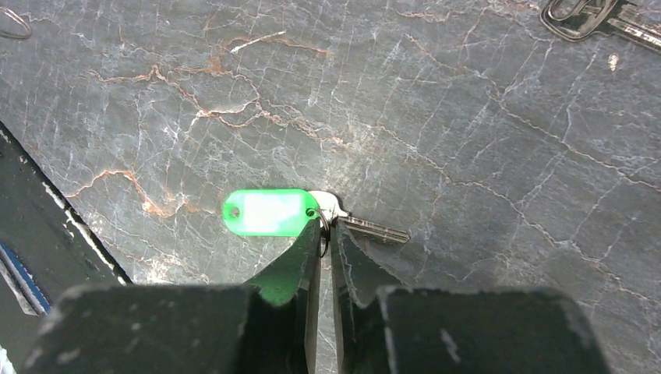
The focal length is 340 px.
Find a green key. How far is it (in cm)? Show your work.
Position in the image: (263, 212)
Opposite edges: (270, 189), (270, 235)
Size in pixels = 235 - 189 = 46 px
Real size ~ 2.2 cm
Depth = focal length * real size / size in pixels = 340 * 2.2 / 46 = 16.3 cm
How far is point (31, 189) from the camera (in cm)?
24.1
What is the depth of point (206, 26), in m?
0.191
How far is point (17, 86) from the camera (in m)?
0.255
